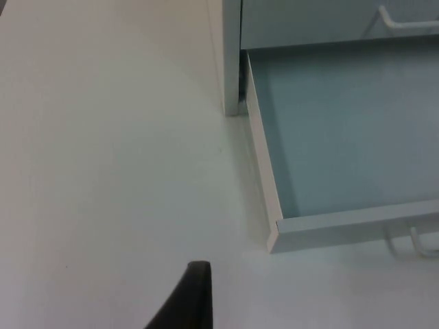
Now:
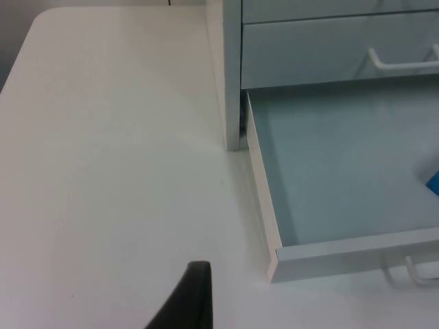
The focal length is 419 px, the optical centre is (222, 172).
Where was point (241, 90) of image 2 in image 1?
[241, 50]
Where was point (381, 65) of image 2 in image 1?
[392, 24]
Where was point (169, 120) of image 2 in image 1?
[164, 82]
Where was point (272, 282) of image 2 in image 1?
[272, 252]
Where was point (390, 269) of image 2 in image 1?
[393, 240]
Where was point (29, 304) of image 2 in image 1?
[21, 275]
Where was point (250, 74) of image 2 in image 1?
[250, 33]
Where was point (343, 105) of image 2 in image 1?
[348, 67]
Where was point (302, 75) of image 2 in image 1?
[306, 34]
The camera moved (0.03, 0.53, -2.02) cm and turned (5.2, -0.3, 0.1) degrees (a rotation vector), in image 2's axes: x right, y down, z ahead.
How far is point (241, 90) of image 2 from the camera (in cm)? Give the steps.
Same point in image 1: (241, 50)
Lens distortion: small
Without the rotation = (241, 50) rotated by (-5.2, 0.3, -0.1) degrees = (243, 90)
Shift in x = 243 - 241 = 2 px, too small to triangulate
Depth by eye ~ 43.5 cm
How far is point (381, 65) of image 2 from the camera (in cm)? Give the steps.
Same point in image 1: (392, 24)
Lens distortion: small
Without the rotation = (392, 24) rotated by (-5.2, 0.3, -0.1) degrees = (390, 65)
Shift in x = 390 - 381 = 9 px, too small to triangulate
Depth by eye ~ 39.4 cm
